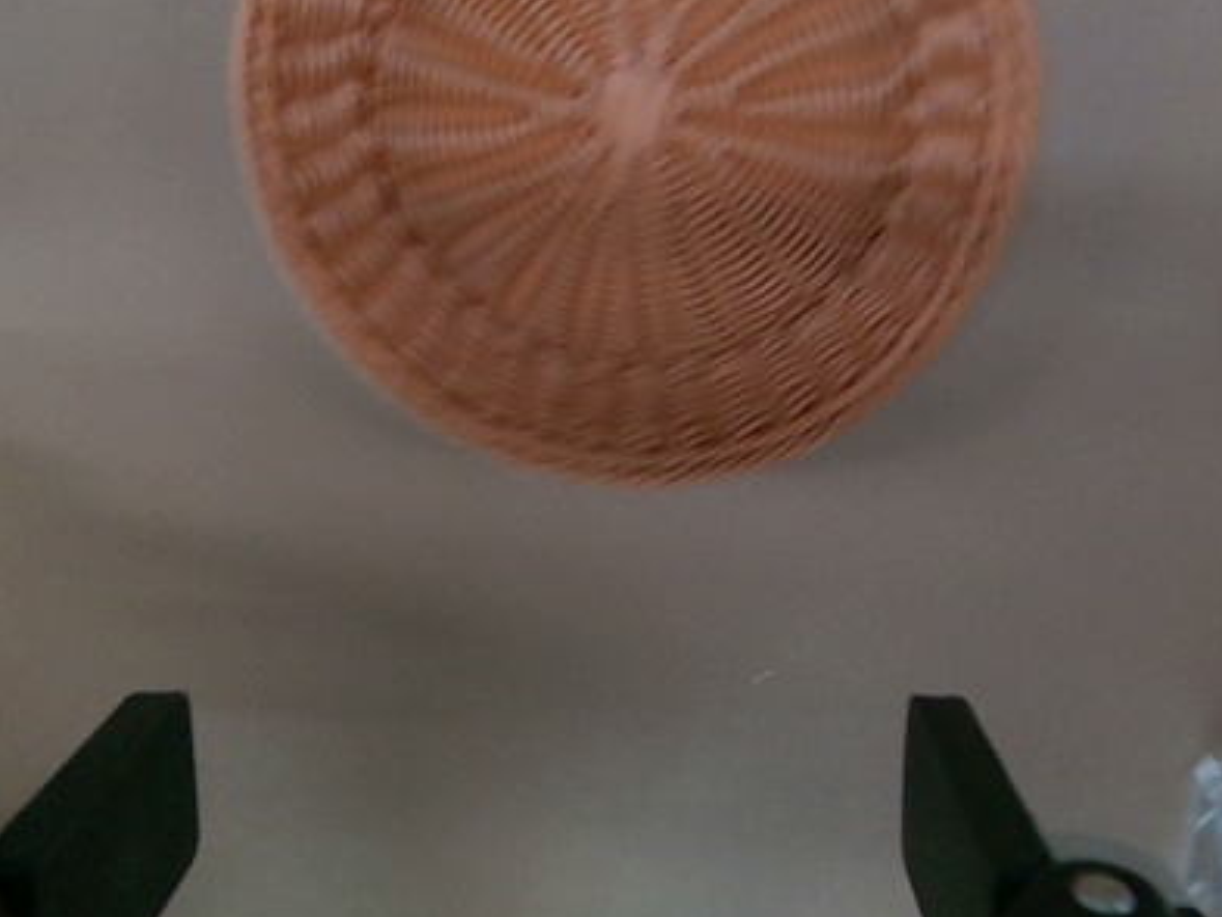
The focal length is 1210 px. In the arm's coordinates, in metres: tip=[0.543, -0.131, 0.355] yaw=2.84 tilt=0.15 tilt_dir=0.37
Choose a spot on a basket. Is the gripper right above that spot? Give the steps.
Basket: at (635, 85)
Where the gripper would land: (714, 239)
Offset right in the image ≈ -0.031 m
Offset up in the image ≈ 0.063 m
Image right, in the arm's axes = (cos(yaw), sin(yaw)) = (cos(2.84), sin(2.84)) = (-0.955, 0.297)
Image up, in the arm's axes = (-sin(yaw), cos(yaw)) = (-0.297, -0.955)
Move = offset right * image right + offset up * image up = -0.031 * (-0.955, 0.297) + 0.063 * (-0.297, -0.955) = (0.011, -0.069) m
New position = tip + move = (0.543, -0.131) + (0.011, -0.069) = (0.554, -0.200) m
Length of the move = sqrt(0.011^2 + (-0.069)^2) = 0.070 m
Lined up (within 0.02 m)? 0.070 >= 0.02, so no
